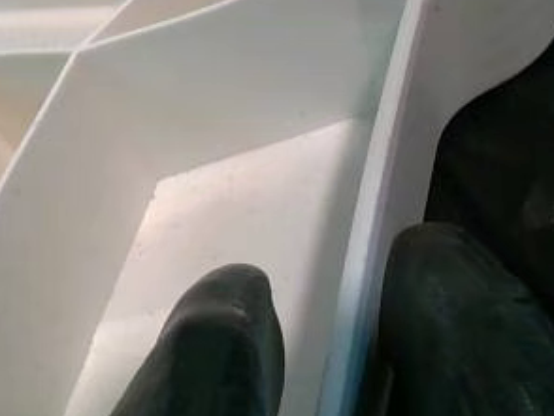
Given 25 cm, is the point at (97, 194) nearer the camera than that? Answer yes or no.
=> yes
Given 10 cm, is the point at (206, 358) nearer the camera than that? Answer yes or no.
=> yes
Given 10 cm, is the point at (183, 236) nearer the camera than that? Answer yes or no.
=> no
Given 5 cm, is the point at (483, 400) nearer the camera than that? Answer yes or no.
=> no
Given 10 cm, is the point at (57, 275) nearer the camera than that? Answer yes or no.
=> no
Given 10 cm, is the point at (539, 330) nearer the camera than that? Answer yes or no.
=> yes
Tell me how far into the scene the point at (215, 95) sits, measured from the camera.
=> around 14.8 cm
